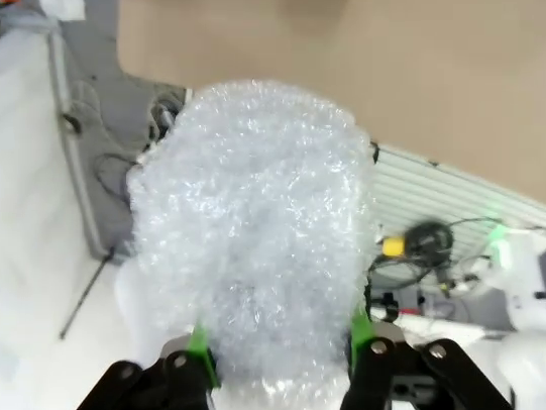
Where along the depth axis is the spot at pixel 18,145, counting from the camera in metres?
1.41
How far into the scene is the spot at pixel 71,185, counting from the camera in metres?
2.06
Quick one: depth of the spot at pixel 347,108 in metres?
0.52
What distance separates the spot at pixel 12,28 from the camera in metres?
1.33
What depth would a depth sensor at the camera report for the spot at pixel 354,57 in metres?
0.46
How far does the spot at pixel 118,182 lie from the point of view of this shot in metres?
2.12
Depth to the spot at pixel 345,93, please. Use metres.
0.50
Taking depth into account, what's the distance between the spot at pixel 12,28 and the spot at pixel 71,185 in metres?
1.04
